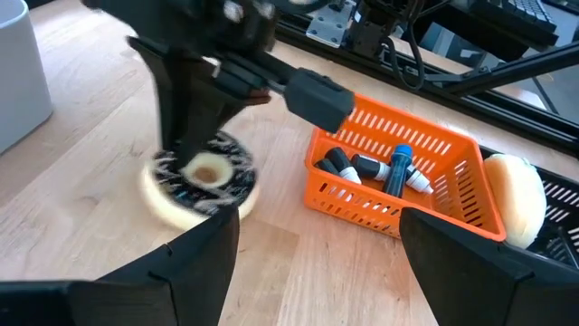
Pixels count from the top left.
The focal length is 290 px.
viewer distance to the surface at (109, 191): 210 millimeters
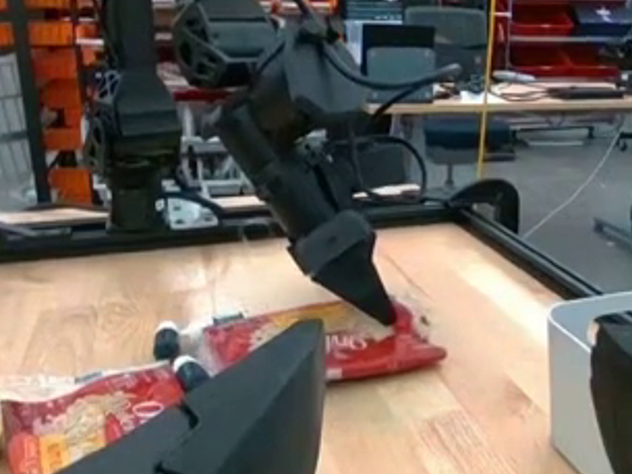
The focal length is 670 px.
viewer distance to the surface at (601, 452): 334 millimeters
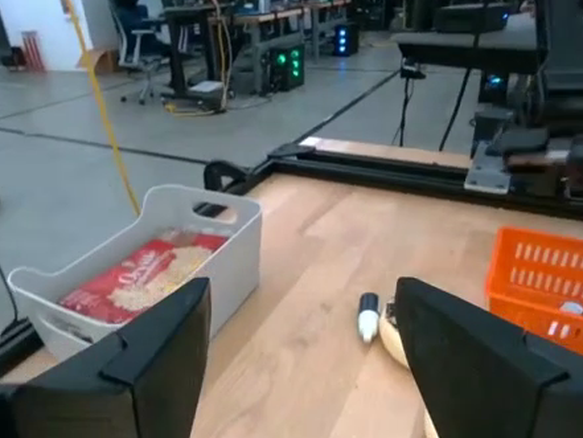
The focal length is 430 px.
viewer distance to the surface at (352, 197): 596 millimeters
